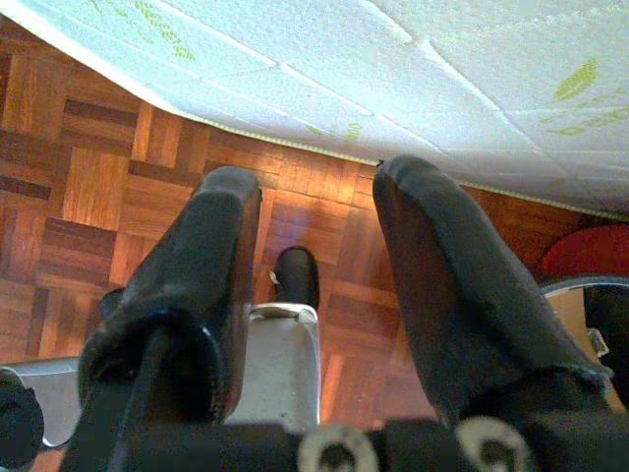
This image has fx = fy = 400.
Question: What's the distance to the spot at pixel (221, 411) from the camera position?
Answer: 0.070 meters

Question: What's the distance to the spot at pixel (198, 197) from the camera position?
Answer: 0.074 meters

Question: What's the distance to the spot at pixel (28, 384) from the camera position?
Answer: 0.366 meters

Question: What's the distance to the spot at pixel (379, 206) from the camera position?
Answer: 0.103 meters

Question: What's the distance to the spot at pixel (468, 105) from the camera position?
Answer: 0.281 meters

